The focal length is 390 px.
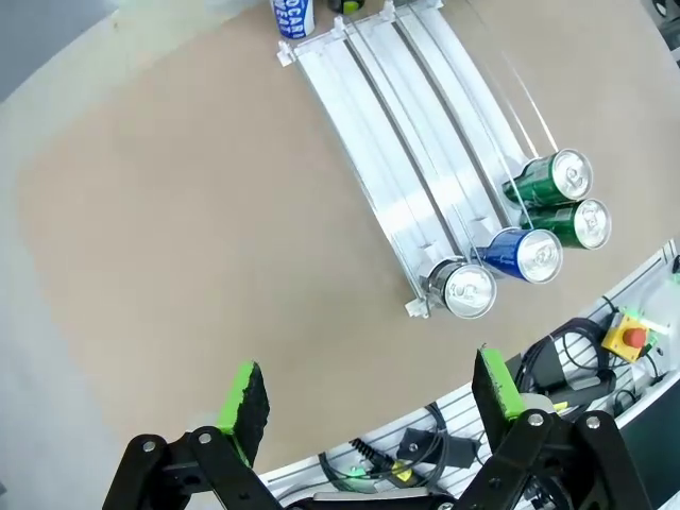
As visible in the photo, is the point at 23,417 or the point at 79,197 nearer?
the point at 79,197

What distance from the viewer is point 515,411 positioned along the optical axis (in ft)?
0.325

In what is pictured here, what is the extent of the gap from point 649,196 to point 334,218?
1.679 ft

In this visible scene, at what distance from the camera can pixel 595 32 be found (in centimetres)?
45.7

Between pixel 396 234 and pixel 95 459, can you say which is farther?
pixel 95 459

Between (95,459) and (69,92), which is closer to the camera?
(69,92)

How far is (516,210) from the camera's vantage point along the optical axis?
459mm

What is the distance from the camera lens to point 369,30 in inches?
17.62

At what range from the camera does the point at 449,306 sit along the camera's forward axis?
349 mm

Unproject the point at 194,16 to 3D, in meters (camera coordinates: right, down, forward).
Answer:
(-0.208, -0.350, 0.451)

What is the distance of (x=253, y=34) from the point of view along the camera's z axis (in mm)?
451

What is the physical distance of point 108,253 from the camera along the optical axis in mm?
466

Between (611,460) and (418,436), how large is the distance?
0.620 m

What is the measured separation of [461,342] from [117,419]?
1.683 feet

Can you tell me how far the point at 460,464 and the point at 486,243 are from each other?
17.99 inches

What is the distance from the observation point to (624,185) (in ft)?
1.545

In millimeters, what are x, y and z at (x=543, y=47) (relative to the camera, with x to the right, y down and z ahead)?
(305, -317, 457)

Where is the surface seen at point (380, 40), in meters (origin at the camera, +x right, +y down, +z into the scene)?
(0.055, -0.288, 0.450)

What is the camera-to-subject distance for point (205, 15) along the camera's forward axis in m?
0.451

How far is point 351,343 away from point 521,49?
18.91 inches
